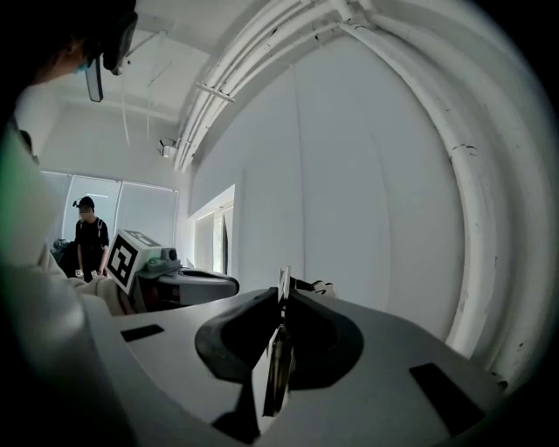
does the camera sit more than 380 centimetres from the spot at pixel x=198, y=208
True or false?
False.
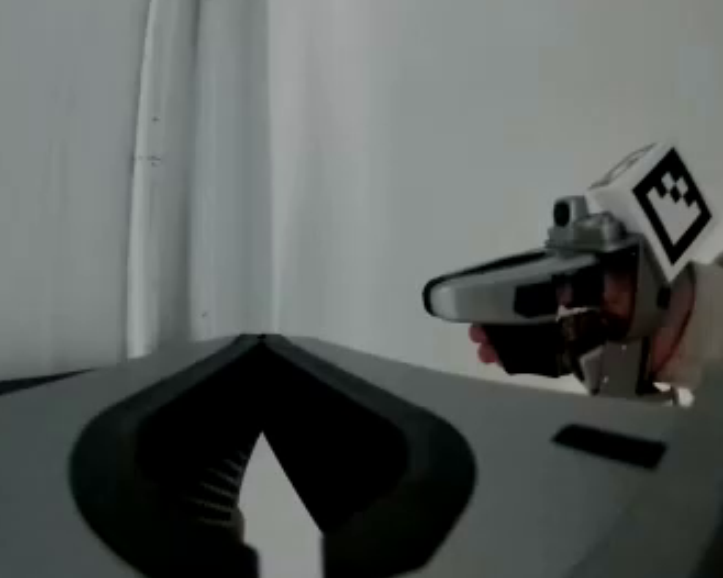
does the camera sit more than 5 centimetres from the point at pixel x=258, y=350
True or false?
True.
